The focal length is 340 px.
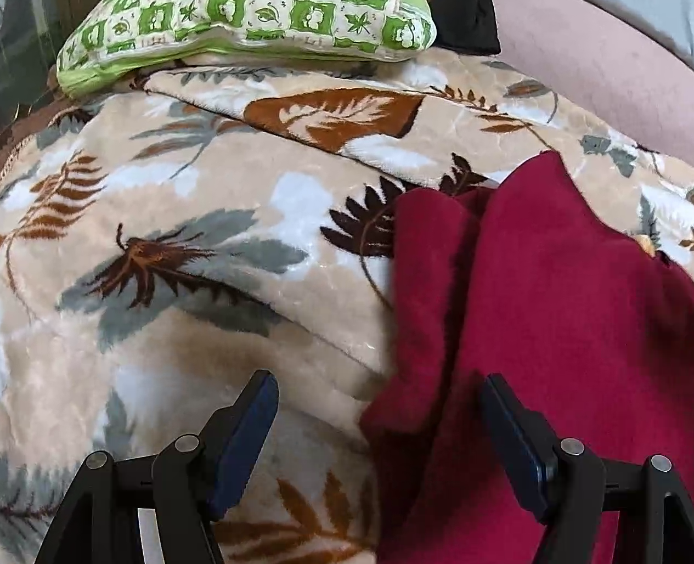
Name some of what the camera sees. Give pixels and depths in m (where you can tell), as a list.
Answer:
- black cloth [463,3]
- beige blanket [162,276]: 0.184 m
- pink cushion [627,85]: 0.291 m
- dark red fleece garment [573,331]: 0.144 m

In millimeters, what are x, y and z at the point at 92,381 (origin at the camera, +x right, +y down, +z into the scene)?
(-142, 52, 142)

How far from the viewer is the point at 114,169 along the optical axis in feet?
0.802

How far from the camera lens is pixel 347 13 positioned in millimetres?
261

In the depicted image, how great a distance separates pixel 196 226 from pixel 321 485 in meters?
0.174

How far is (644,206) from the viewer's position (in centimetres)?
26.0

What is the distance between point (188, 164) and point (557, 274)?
27.8 cm

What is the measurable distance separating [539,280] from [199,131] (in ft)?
0.986

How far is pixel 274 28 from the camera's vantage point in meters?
0.275

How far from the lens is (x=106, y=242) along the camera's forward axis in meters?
0.197

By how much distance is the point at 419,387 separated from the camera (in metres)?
0.132

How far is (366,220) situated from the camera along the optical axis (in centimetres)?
22.1

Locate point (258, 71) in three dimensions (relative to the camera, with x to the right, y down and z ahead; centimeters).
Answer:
(-10.2, -23.3, 31.4)

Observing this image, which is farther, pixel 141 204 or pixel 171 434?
pixel 141 204

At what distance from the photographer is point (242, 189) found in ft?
0.757

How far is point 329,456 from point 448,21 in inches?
19.07

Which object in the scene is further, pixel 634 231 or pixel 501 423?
pixel 634 231

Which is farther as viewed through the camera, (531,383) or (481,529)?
(531,383)
